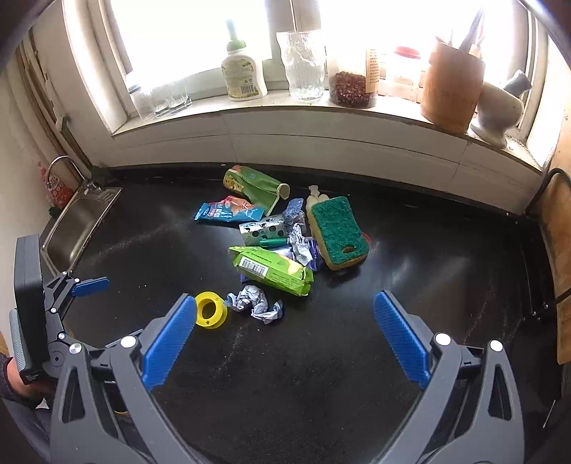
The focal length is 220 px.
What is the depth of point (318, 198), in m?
0.386
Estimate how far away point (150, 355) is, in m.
0.063
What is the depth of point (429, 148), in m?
0.295
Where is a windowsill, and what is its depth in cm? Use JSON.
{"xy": [403, 110], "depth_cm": 28.4}
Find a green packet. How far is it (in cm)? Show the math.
Position in the image: (264, 266)
Opposite edges: (264, 283), (275, 252)
Apparent size = sqrt((275 - 264)**2 + (283 - 252)**2) = 33 px
Actual size ~ 4.7 cm
Distance = focal length * actual size / apparent size = 220 * 4.7 / 33 = 31.3 cm
